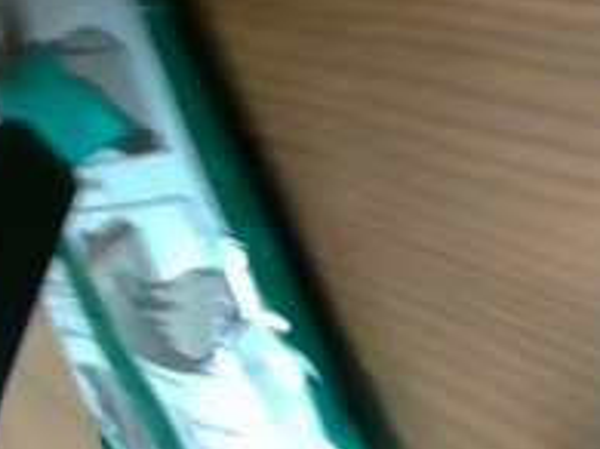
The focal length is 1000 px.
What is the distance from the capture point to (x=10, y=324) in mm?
156

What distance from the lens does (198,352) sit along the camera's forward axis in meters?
0.203

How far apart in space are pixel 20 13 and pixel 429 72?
3.44 inches

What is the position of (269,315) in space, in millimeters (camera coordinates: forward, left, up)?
(188, 5, -17)

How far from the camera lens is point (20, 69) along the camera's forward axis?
198 millimetres

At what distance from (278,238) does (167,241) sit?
0.021m

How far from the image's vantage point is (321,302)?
19.6cm

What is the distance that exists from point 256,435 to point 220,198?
55 millimetres

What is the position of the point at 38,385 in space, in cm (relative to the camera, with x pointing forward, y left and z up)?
(41.5, 10.6, -6.6)

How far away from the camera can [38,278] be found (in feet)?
0.524

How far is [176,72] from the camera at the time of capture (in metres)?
0.174

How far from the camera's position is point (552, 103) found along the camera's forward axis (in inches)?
4.90

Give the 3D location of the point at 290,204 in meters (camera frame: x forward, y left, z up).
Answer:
(0.186, 0.001, 0.003)

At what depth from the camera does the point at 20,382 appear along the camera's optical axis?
44.3 centimetres

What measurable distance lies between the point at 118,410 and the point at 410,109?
0.163 meters

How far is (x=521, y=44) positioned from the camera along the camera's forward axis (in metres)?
0.123

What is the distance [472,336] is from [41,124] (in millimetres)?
96
